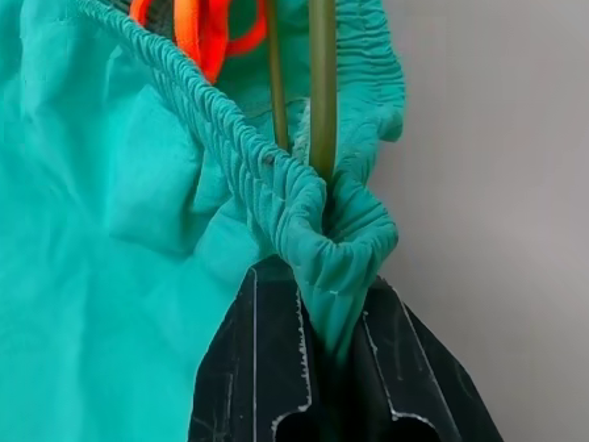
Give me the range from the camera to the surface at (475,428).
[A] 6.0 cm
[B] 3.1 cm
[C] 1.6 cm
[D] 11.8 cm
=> A
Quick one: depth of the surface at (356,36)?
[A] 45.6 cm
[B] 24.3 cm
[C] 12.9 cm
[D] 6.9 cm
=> C
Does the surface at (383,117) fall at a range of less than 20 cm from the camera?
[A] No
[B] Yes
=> B
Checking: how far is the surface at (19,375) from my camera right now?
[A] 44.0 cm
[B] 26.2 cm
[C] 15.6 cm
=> C
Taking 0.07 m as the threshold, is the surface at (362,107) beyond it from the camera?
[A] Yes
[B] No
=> A
